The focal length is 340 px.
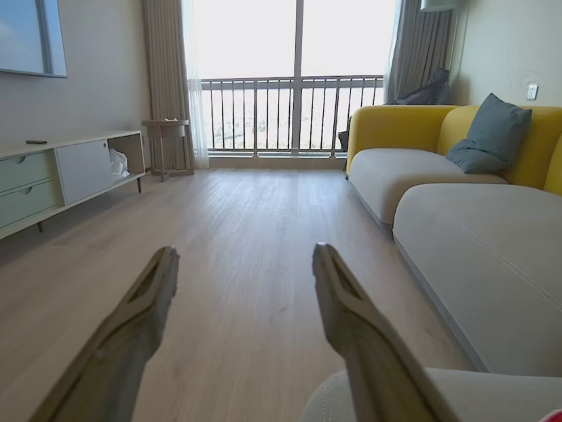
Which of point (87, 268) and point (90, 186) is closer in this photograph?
point (87, 268)

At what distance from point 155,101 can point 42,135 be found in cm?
154.9

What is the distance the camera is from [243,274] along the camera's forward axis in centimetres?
139.5

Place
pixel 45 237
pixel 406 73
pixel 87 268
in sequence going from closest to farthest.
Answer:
pixel 87 268 → pixel 45 237 → pixel 406 73

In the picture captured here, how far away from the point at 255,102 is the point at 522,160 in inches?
100.47

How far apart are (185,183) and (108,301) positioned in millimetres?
1828

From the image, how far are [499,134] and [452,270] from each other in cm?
88.1

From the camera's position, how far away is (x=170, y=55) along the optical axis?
3141 millimetres

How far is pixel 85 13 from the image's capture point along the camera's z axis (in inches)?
87.59

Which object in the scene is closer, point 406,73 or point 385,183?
point 385,183

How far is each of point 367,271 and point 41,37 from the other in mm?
2171

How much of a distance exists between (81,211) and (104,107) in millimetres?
920

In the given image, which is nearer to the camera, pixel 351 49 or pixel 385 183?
pixel 385 183

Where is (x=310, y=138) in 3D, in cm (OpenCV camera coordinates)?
(30.0, -75.5, 360.0)

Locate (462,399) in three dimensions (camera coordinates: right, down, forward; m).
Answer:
(0.202, 0.212, 0.405)

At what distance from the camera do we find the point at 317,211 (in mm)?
2205

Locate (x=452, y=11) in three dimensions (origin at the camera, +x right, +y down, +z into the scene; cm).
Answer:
(144.0, -168.2, 294.7)

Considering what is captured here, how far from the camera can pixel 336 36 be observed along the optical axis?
10.637 feet

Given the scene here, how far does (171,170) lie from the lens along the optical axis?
333.5cm

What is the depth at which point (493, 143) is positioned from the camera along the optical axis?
1.592 metres

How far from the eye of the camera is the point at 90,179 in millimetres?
1893

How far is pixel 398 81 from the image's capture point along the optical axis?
321.7cm

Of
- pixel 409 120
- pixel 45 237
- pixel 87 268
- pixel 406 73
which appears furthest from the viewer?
pixel 406 73
